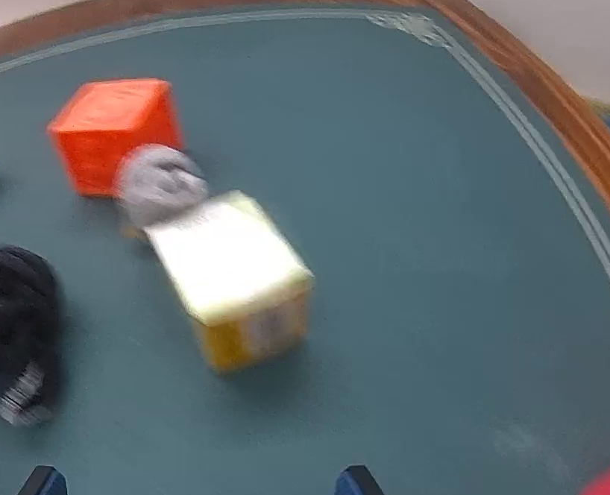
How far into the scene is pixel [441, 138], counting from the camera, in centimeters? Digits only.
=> 31.5
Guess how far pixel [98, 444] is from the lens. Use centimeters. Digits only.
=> 16.4
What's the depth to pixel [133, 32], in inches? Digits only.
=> 17.4
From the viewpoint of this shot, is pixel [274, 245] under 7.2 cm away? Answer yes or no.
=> No.
